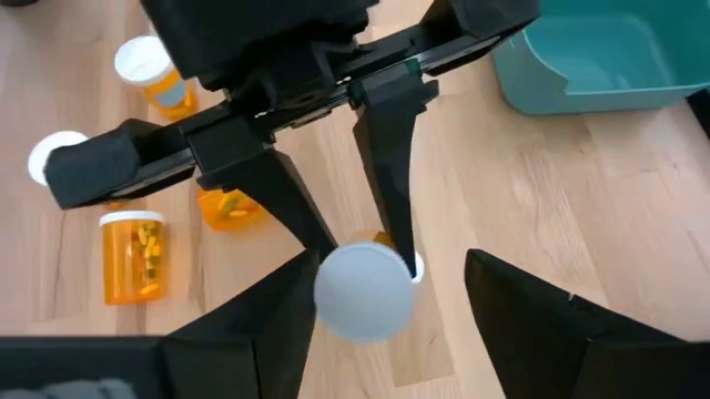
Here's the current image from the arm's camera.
> If paint floods the photo upward from the bottom, does the small pill bottle located at <131, 227> stay clear of it longer than the round white cap located at <141, 61>? Answer in JSON.
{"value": "no"}
> Suppose the image is mirrored top-to-bottom; is the round white cap located at <141, 61> then positioned lower in it than the small pill bottle located at <131, 227>? Answer in JSON.
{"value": "yes"}
